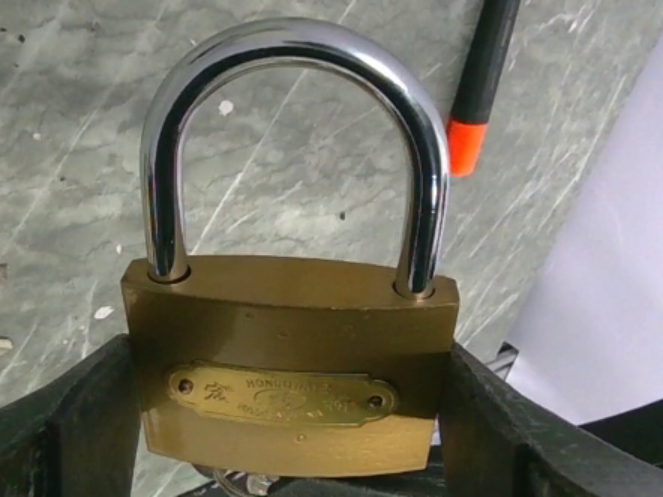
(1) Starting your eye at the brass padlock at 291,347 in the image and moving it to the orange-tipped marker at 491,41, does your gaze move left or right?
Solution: right
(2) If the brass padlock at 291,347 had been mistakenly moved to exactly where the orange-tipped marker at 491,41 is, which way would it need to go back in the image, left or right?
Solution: left
